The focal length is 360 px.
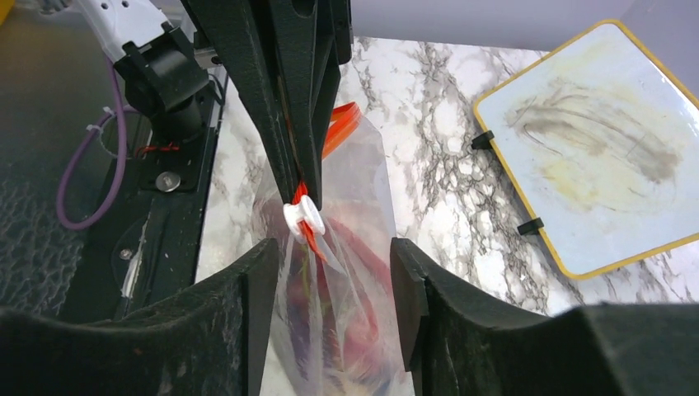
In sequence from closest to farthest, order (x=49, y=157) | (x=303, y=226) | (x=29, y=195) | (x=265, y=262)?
(x=265, y=262) < (x=303, y=226) < (x=29, y=195) < (x=49, y=157)

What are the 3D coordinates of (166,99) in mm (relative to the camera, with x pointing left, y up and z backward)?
(200, 109, -384)

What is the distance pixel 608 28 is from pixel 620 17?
1.080 feet

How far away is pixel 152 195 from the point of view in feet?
1.445

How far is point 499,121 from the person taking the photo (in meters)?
0.524

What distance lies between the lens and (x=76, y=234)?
1.327 ft

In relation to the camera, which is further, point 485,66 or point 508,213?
point 485,66

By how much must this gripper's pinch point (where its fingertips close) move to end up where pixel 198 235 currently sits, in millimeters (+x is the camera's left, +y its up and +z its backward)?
(177, -23, -275)

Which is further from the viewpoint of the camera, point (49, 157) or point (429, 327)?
point (49, 157)

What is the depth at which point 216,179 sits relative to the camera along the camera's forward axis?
0.466 meters

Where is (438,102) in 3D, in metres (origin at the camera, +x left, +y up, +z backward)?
(-0.143, 0.161, -0.588)

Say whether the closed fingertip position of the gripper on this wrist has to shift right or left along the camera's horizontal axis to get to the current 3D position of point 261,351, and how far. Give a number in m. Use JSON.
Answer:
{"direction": "left", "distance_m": 0.021}

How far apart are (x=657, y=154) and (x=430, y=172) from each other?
0.857 feet

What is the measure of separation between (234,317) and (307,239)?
6.8 centimetres

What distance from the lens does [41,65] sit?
1.716ft

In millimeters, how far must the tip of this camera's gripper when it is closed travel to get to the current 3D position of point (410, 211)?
340

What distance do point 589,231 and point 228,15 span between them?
457 mm

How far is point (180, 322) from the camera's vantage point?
2.50 inches

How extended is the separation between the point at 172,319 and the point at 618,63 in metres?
0.569

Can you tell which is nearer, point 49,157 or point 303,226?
point 303,226

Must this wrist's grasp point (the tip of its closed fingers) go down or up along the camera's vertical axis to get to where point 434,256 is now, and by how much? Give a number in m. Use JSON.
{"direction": "down", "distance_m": 0.052}

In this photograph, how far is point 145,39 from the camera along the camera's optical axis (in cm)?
36.4

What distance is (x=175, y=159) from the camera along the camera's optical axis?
0.466m

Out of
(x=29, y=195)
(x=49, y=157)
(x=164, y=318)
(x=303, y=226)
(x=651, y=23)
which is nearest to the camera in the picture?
(x=164, y=318)

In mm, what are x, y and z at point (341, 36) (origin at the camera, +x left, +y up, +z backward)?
(5, 78, -169)

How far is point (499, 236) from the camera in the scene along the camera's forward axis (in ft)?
1.556

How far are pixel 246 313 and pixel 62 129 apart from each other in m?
0.539
